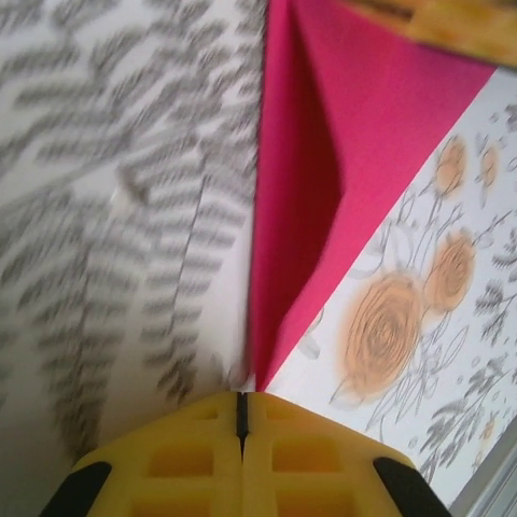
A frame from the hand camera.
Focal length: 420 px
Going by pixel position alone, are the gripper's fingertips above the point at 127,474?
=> yes
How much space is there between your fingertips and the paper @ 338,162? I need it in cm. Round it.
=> approximately 6 centimetres
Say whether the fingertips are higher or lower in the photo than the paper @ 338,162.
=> lower
